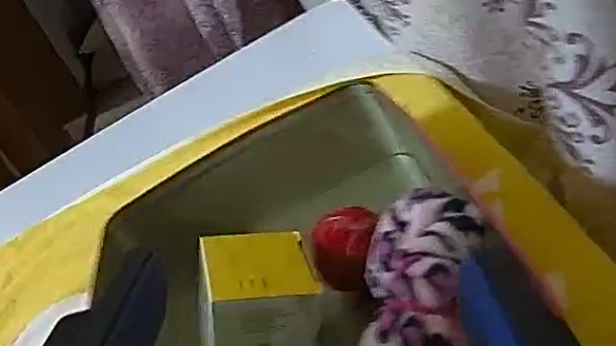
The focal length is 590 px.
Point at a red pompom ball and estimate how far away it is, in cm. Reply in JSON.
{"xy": [340, 239], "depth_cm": 24.9}
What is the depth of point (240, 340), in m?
0.222
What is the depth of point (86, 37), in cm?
324.0
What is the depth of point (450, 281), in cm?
19.2
